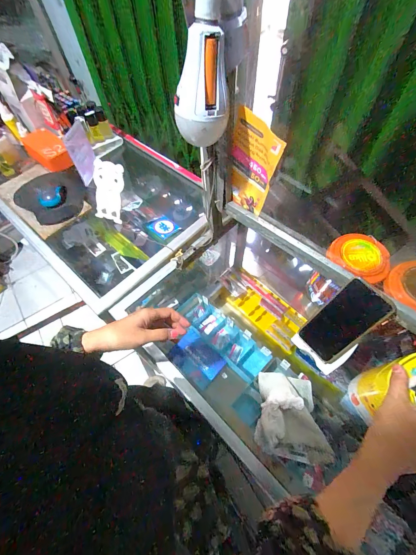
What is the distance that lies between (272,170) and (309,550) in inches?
18.67

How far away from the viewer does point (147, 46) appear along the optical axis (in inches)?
43.91

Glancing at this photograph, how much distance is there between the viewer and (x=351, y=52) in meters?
0.718

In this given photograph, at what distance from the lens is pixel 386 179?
0.870 m

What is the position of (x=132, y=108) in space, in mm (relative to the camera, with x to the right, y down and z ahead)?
(-459, -1021, 1549)

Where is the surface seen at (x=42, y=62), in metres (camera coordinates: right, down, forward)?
(-0.978, -1.266, 1.512)

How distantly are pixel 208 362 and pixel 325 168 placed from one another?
0.796 m

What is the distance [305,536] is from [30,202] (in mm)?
924

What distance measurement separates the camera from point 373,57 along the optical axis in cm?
72.7

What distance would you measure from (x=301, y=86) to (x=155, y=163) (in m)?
0.536

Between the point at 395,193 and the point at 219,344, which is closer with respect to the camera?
the point at 219,344

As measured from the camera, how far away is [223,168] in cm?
49.1

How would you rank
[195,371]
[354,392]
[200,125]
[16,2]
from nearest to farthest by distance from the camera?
[200,125] → [354,392] → [195,371] → [16,2]

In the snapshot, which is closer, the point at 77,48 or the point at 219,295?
the point at 219,295

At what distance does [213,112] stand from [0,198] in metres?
0.777

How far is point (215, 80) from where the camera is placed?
331 mm

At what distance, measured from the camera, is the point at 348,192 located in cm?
93.9

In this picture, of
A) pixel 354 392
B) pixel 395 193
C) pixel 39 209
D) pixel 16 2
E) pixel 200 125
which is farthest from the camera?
pixel 16 2

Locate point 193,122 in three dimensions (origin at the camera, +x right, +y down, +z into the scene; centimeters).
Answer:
(-1.9, -21.1, 35.0)

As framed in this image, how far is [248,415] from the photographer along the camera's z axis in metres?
0.584

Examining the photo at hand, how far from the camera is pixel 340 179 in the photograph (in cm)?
93.0

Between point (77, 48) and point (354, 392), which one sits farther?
point (77, 48)

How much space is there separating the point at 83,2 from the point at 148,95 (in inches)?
16.31
